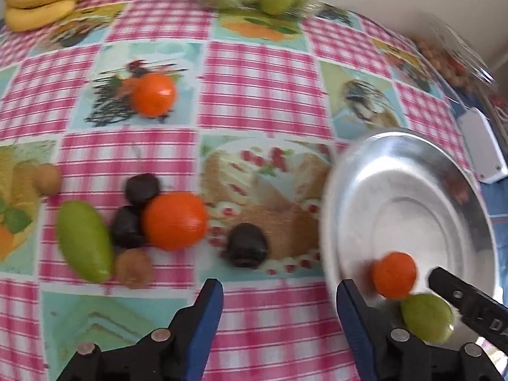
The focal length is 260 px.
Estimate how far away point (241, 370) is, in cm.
15.4
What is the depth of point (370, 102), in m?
0.273
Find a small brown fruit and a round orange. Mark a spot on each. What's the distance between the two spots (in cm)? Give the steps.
Small brown fruit: at (133, 266), depth ~ 13.6 cm
Round orange: at (173, 218), depth ~ 14.1 cm
Gap in the image plane ~ 3.8 cm
Depth gap = 14.1 - 13.6 = 0.5 cm
Distance = sqrt(gap in the image plane**2 + depth gap**2) = sqrt(3.8**2 + 0.5**2) = 3.8 cm
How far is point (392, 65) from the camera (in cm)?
32.0
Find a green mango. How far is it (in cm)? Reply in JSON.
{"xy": [83, 238], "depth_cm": 12.2}
